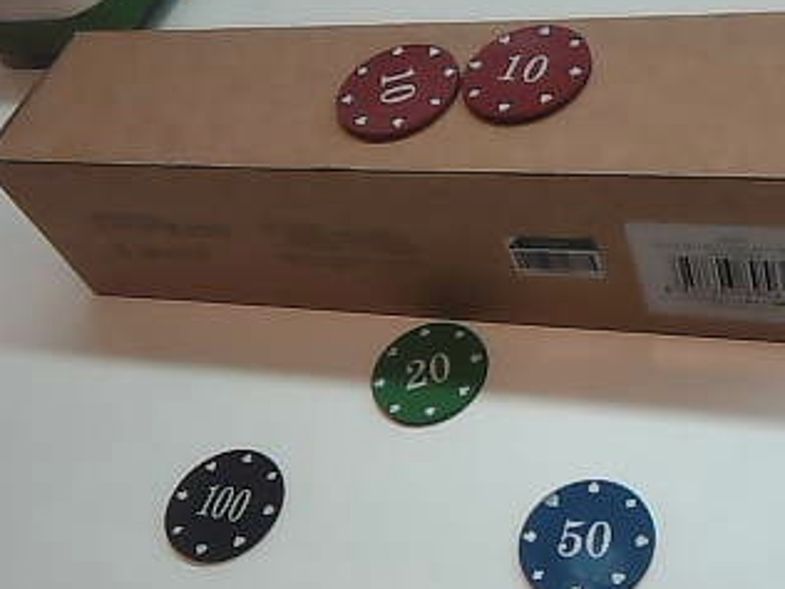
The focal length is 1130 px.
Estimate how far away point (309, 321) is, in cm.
38.7
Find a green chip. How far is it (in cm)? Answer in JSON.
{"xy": [431, 369], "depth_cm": 36.0}
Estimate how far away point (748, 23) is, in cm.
31.5
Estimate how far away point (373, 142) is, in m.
0.327
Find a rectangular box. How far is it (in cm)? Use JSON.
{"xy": [478, 180], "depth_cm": 31.2}
